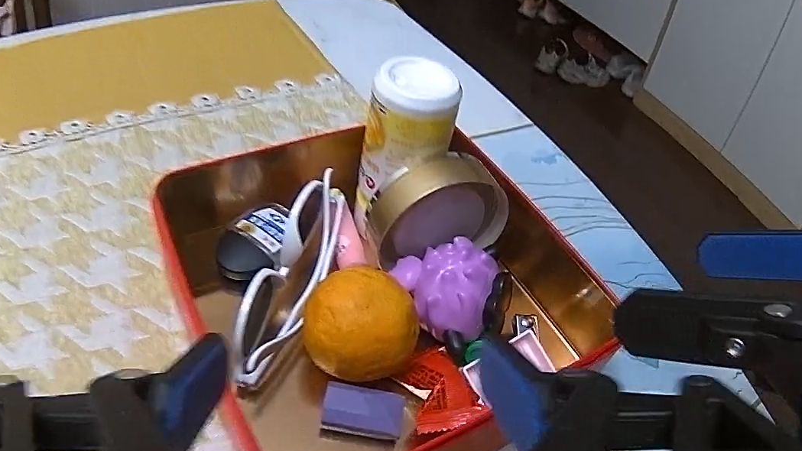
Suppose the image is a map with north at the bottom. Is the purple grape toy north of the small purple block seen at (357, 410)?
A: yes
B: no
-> B
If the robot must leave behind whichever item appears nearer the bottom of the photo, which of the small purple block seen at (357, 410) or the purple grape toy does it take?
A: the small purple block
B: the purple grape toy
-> B
